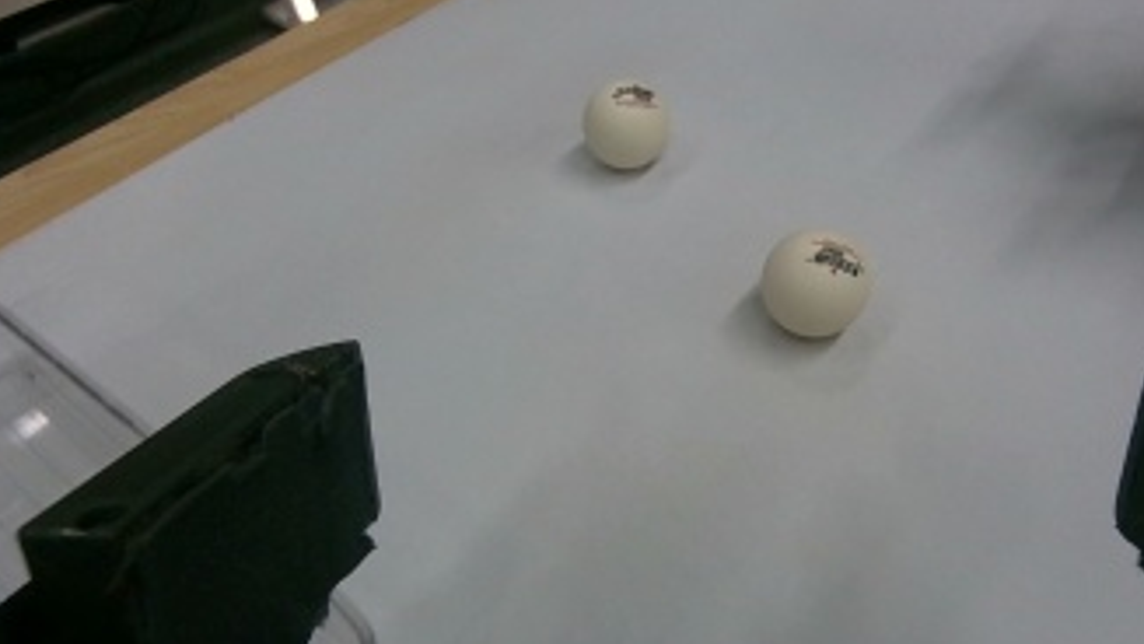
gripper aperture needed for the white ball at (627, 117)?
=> about 3.6 centimeters
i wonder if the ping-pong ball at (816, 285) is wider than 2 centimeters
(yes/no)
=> yes
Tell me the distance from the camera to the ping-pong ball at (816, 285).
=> about 26.7 centimeters
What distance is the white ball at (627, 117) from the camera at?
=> about 33.7 centimeters
